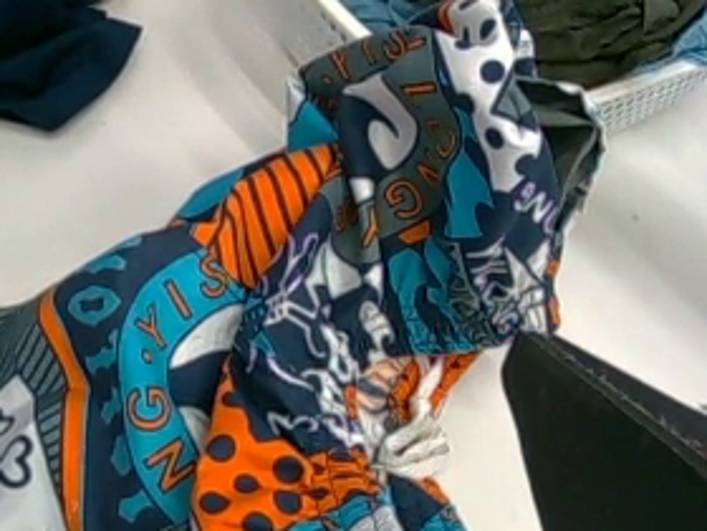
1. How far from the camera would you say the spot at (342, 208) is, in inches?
Roughly 19.0 in
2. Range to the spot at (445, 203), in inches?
Roughly 17.9 in
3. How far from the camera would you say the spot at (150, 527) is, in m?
Roughly 0.404 m
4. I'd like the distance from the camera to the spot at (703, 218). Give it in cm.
Roughly 70.2 cm
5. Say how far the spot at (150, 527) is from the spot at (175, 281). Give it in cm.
Roughly 10.7 cm
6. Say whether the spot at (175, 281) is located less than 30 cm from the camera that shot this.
No
